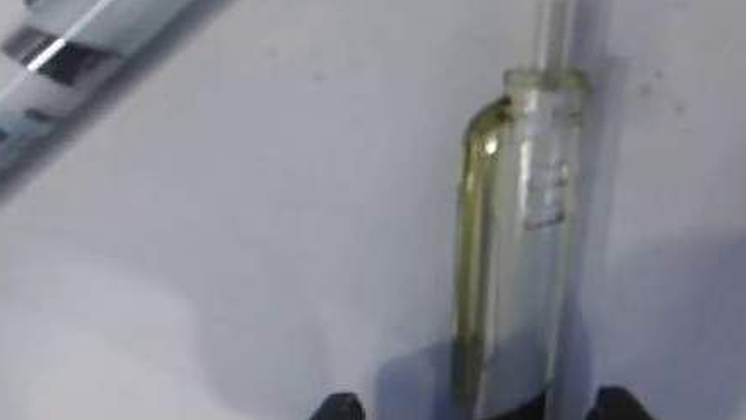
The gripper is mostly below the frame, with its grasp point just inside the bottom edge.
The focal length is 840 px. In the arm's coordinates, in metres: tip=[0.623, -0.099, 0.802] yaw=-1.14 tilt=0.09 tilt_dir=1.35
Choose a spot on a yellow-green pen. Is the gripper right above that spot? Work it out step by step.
Yellow-green pen: pixel (516, 374)
Going straight down, the gripper lands at: (467, 414)
Offset right in the picture ≈ 0.007 m
Offset up in the picture ≈ 0.010 m
Picture right, in the arm's axes = (cos(yaw), sin(yaw)) = (cos(-1.14), sin(-1.14)) = (0.418, -0.909)
Picture up, in the arm's axes = (-sin(yaw), cos(yaw)) = (0.909, 0.418)
Move = offset right · picture right + offset up · picture up = 0.007 · (0.418, -0.909) + 0.010 · (0.909, 0.418) = (0.012, -0.002) m
Goal = tip + move = (0.623, -0.099) + (0.012, -0.002) = (0.635, -0.101) m
Distance to move = √(0.012² + (-0.002)²) = 0.012 m
Lined up (within 0.02 m)? 0.012 < 0.02, so yes
